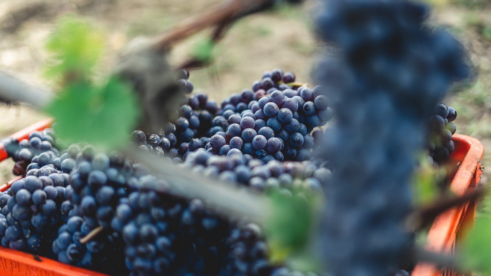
Estimate the distance between the camera and the surface at (378, 85).
a: 7.3 inches b: 12.3 inches c: 20.7 inches
b
depth of the blurred green leaf located at (84, 95)
a: 13.4 inches b: 27.1 inches
a
Give the depth of the grape stem located at (205, 189) relative to the camera.
a: 13.7 inches b: 7.5 inches
a
What is the depth value of the surface at (335, 56)?
a: 25.8 inches b: 12.8 inches
b
What's the distance from my viewpoint to the surface at (336, 227)?
a: 6.4 inches b: 9.0 inches c: 17.7 inches d: 12.6 inches
d
What's the distance to the surface at (369, 192) from the camera position?
a: 19.4 inches b: 30.4 inches c: 12.4 inches d: 7.9 inches
c
Next, the distance between the blurred green leaf located at (84, 95) and the grape stem located at (205, 189).
a: 2.2 inches b: 1.2 inches c: 3.9 inches
c
What is the Euclidean distance between the surface at (335, 56) and the surface at (378, 85)?
a: 2.7 inches b: 1.3 inches c: 11.3 inches d: 5.5 inches
b
